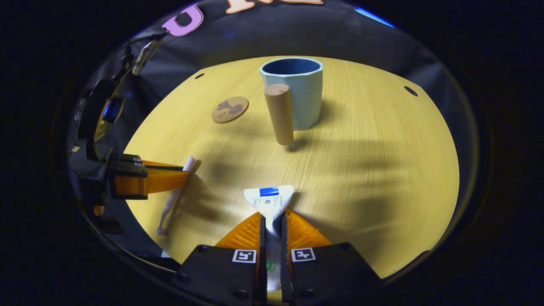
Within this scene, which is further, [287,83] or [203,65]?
[203,65]

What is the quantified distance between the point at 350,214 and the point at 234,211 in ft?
0.48

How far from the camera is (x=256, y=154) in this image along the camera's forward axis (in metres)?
0.20

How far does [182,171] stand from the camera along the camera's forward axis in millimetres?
180

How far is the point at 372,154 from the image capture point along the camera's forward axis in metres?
0.16

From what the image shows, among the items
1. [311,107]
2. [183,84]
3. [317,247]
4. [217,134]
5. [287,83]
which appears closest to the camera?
[317,247]

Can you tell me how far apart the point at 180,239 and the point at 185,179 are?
0.401ft

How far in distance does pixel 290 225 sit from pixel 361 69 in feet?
1.70

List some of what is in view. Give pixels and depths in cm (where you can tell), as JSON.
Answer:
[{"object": "pale blue cup", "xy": [293, 93]}, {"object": "toothbrush", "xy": [173, 199], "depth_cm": 17.8}, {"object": "cork coaster", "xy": [230, 109], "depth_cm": 25.6}, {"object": "toothpaste", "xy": [270, 199], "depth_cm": 12.4}]

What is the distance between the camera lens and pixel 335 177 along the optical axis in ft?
0.51

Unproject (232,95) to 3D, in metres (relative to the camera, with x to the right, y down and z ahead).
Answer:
(-0.097, -0.167, 0.290)

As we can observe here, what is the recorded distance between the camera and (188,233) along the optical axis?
15.0 cm

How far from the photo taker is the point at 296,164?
0.576 feet

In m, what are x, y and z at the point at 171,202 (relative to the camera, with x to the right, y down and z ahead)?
(-0.174, 0.089, 0.176)

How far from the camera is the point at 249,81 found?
1.026ft

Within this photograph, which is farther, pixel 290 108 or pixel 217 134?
pixel 217 134

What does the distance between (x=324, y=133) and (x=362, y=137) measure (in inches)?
2.46

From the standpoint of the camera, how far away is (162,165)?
0.497 ft
